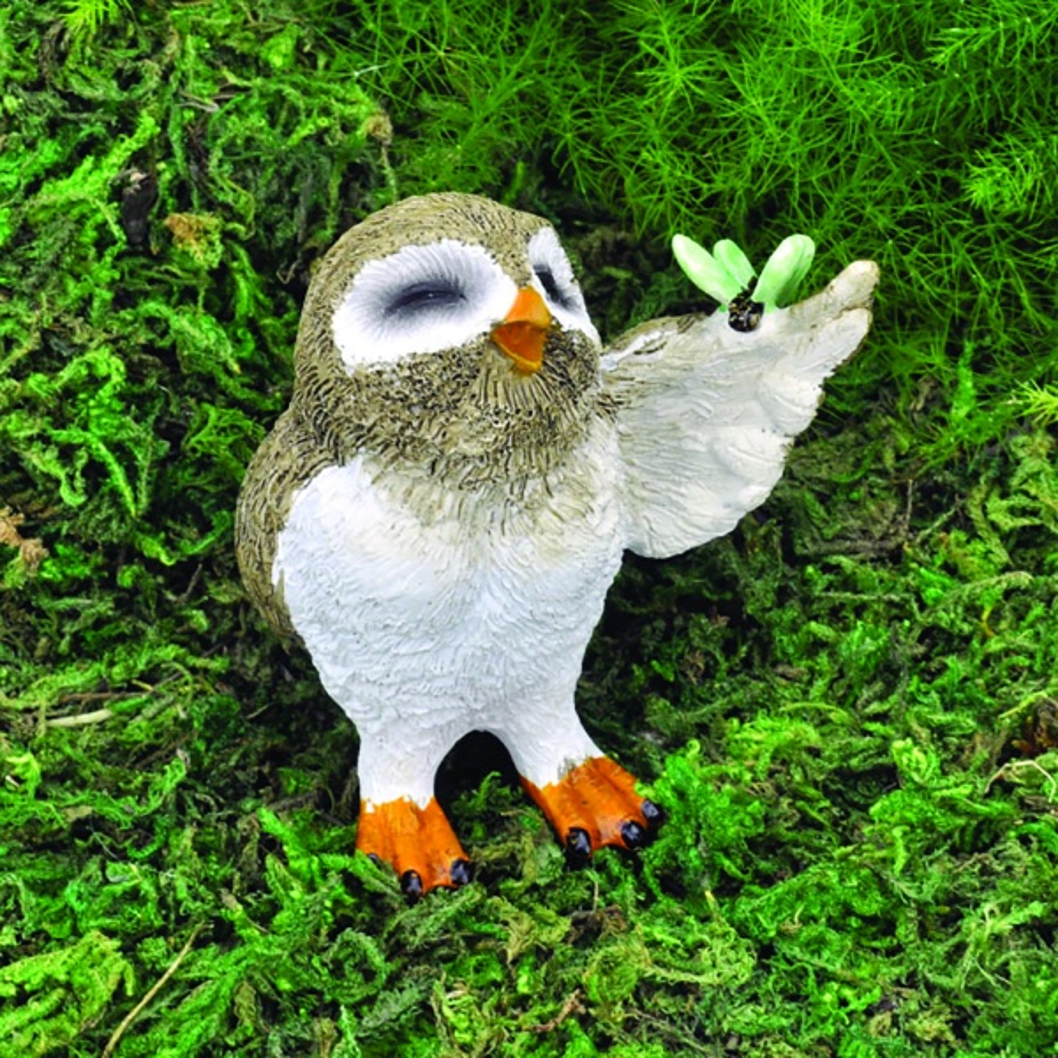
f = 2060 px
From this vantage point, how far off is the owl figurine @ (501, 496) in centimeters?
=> 18.8 cm
